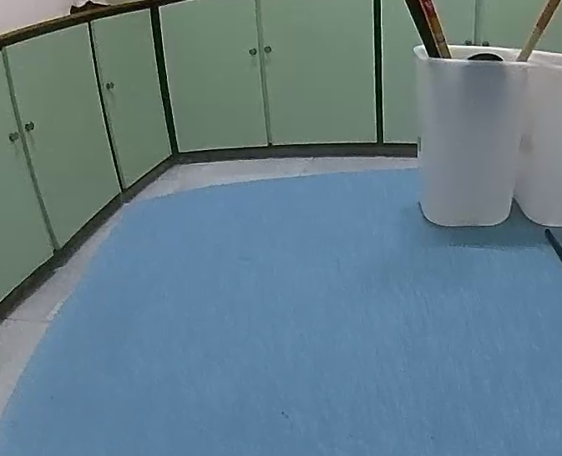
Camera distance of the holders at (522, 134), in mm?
approx. 318 mm
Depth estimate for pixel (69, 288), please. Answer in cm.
approx. 145.2 cm
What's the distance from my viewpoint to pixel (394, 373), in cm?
approx. 22.9 cm
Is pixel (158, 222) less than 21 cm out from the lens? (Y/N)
N
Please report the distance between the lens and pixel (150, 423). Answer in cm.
approx. 22.6 cm
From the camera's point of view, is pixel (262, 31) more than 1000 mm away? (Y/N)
Y
